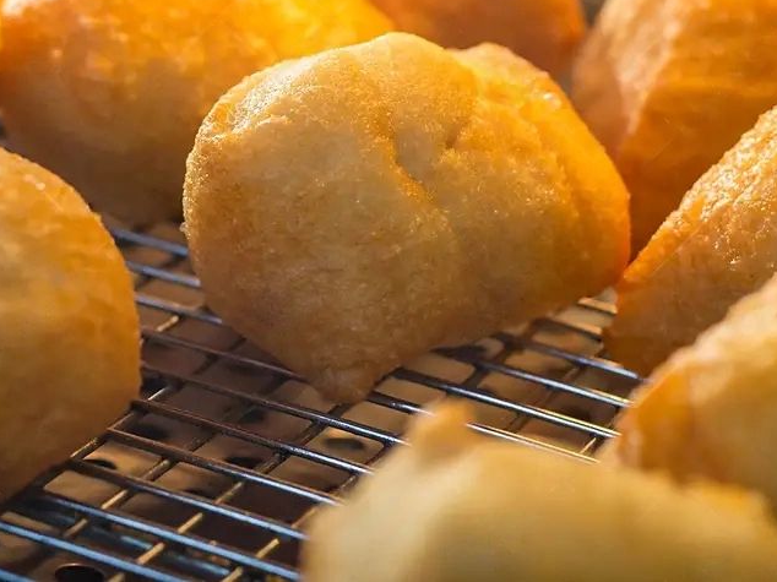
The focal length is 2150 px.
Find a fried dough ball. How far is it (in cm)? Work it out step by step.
Pixel: (397, 206)
Endpoints: (184, 228), (618, 180)
Apparent size = √((618 − 184)² + (228 − 180)²) = 437 px
Real size ≈ 7.0 cm
Depth = focal length × real size / apparent size = 2150 × 7.0 / 437 = 34.4 cm
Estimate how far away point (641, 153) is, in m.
0.396
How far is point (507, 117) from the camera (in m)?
0.359
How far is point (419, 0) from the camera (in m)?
0.446
